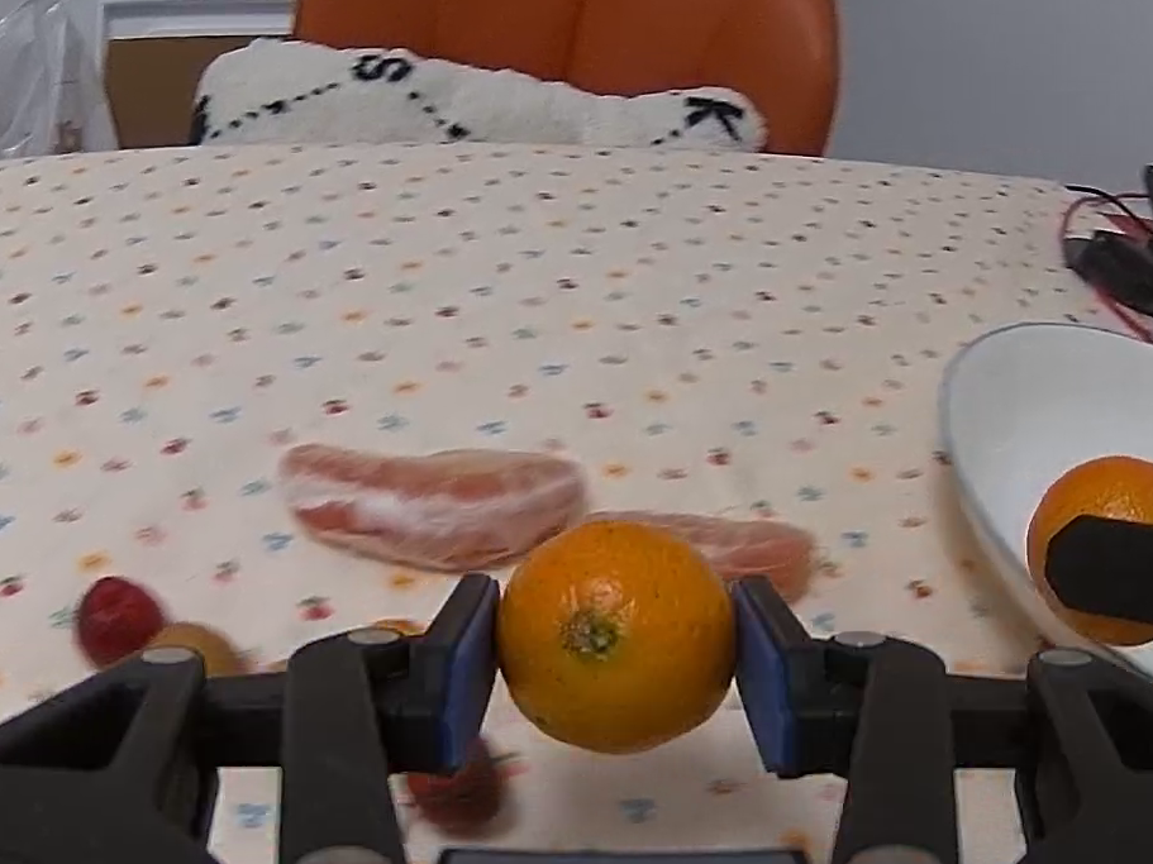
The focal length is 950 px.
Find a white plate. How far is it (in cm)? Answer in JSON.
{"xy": [1034, 399], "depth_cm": 33.5}
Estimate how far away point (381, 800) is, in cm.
7.1
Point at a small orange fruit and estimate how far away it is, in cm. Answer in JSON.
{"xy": [613, 621], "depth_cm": 13.2}
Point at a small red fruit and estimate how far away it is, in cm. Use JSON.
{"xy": [113, 621], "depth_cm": 19.6}
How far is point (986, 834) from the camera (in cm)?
20.4
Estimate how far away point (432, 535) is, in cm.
24.5
